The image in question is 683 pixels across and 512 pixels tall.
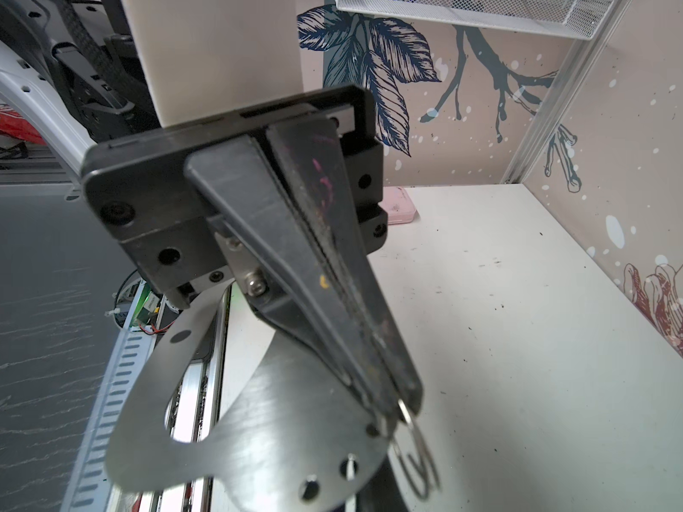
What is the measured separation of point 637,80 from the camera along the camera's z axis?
0.509 meters

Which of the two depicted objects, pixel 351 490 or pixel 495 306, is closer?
pixel 351 490

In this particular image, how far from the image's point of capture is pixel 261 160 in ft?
0.261

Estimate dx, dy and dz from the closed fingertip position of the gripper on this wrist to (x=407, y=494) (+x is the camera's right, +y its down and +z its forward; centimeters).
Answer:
(7.1, 19.6, 22.2)

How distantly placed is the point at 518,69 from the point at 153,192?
30.22 inches

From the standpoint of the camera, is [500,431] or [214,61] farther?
[500,431]

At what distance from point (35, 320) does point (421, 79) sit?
746 millimetres

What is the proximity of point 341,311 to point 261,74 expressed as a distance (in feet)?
0.279

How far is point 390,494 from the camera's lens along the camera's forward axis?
0.061 m

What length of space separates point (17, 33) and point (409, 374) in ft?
1.061

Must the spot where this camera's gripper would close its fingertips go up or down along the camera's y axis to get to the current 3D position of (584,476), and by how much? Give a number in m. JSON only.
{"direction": "down", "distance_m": 0.198}

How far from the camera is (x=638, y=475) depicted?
0.341m

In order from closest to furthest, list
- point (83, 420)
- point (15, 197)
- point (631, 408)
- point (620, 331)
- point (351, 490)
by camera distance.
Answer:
point (351, 490) < point (83, 420) < point (631, 408) < point (620, 331) < point (15, 197)

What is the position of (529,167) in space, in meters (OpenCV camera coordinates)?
(0.504, -0.222, 0.751)

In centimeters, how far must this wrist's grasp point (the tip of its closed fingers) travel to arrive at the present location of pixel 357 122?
10.3

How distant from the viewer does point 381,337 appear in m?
0.062

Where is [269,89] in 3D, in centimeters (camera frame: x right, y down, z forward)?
(-2.6, -5.7, 10.5)

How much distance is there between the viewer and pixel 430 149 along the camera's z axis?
2.306 feet

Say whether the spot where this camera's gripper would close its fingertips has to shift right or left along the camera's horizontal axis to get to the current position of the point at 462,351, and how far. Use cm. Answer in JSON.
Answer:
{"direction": "right", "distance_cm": 18.0}

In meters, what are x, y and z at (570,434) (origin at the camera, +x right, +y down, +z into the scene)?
(0.296, 0.217, 0.365)

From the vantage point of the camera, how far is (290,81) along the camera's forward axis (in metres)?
0.107

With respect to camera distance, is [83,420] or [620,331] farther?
[620,331]

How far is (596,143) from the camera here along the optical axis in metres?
0.589

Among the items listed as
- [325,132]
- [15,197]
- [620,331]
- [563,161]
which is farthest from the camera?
[563,161]

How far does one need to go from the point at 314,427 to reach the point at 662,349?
0.664 m

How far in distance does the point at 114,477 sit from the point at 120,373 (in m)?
0.379

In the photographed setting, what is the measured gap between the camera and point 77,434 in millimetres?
330
